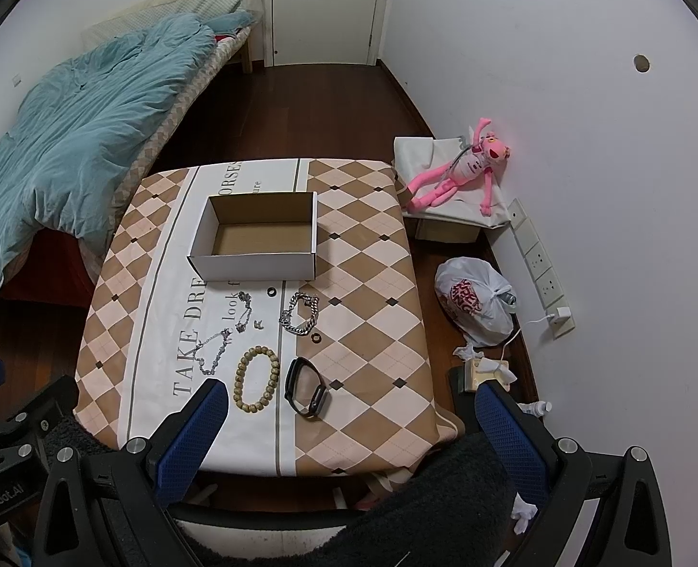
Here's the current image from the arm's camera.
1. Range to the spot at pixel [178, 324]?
The spot at pixel [178, 324] sits 15.0 inches from the camera.
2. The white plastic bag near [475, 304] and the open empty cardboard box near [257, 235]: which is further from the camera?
In this photo, of the white plastic bag near [475, 304] and the open empty cardboard box near [257, 235], the more distant one is the white plastic bag.
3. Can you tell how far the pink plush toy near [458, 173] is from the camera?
Seen from the camera, the pink plush toy near [458, 173] lies at a depth of 35.4 inches.
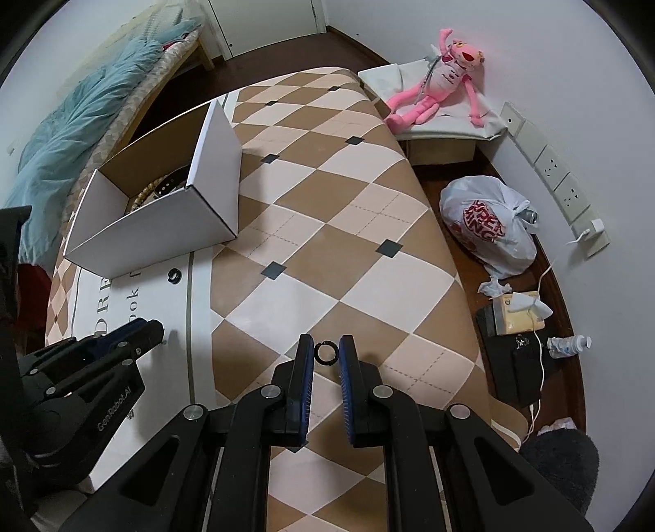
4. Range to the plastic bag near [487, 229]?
The plastic bag near [487, 229] sits 17.7 inches from the camera.
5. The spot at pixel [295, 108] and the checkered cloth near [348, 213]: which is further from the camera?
In this photo, of the spot at pixel [295, 108] and the checkered cloth near [348, 213], the more distant one is the spot at pixel [295, 108].
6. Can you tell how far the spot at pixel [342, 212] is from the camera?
Seen from the camera, the spot at pixel [342, 212] lies at a depth of 7.3 inches.
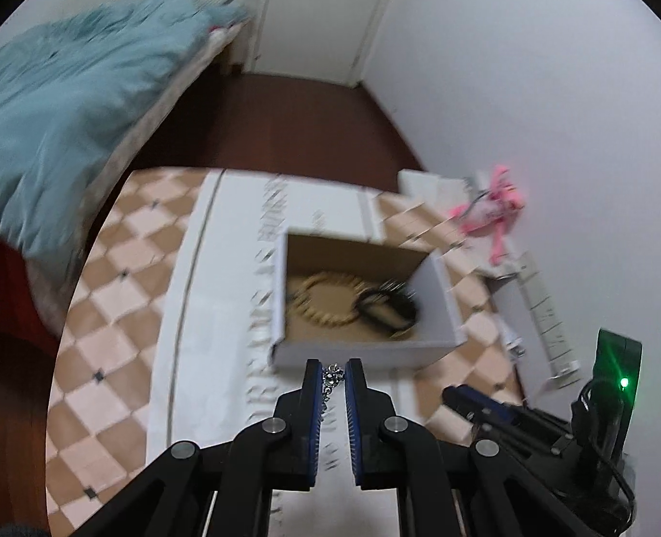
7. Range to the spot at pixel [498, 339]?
The spot at pixel [498, 339] sits 14.5 inches from the camera.
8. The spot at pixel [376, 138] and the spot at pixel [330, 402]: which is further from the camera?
In this photo, of the spot at pixel [376, 138] and the spot at pixel [330, 402], the more distant one is the spot at pixel [376, 138].
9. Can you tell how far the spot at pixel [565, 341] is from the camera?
Seen from the camera, the spot at pixel [565, 341] lies at a depth of 24.8 inches.
